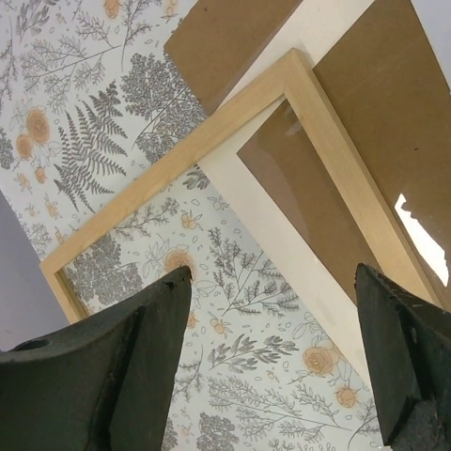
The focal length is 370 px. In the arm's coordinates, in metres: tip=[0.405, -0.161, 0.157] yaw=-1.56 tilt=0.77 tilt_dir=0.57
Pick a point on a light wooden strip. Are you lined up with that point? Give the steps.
Light wooden strip: pixel (368, 207)
Spot straight below the gripper: (355, 217)
Error right in the picture ~ 0.009 m
Error up in the picture ~ 0.008 m
Picture right, in the arm's axes = (cos(yaw), sin(yaw)) = (cos(-1.56), sin(-1.56)) = (0.011, -1.000)
Picture up, in the arm's axes = (-sin(yaw), cos(yaw)) = (1.000, 0.011)
Move = error right * picture right + error up * picture up = 0.009 * (0.011, -1.000) + 0.008 * (1.000, 0.011) = (0.008, -0.009) m
Goal = tip + move = (0.405, -0.161) + (0.008, -0.009) = (0.413, -0.170) m
Length of the move = sqrt(0.008**2 + (-0.009)**2) = 0.012 m
Lined up (within 0.02 m)? 0.012 < 0.02, so yes
